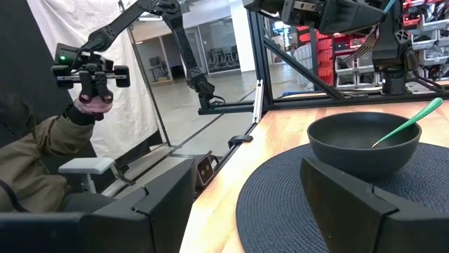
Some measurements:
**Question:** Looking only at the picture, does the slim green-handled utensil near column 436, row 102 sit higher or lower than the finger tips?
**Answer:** higher

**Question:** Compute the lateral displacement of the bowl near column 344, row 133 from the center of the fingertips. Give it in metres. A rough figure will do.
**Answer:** right by 0.21 metres

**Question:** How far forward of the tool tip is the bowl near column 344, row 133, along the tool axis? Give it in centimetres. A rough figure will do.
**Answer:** 29 centimetres

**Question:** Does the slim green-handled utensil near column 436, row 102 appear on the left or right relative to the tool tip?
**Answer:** right

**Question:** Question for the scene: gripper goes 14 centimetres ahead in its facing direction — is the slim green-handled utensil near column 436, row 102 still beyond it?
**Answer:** yes

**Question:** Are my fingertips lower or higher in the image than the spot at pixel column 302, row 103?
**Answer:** lower

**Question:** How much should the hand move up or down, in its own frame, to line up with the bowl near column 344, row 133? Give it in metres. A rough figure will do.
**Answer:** down by 0.10 metres

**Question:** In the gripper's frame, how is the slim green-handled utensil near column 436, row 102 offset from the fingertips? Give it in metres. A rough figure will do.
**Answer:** right by 0.28 metres, down by 0.02 metres and forward by 0.21 metres

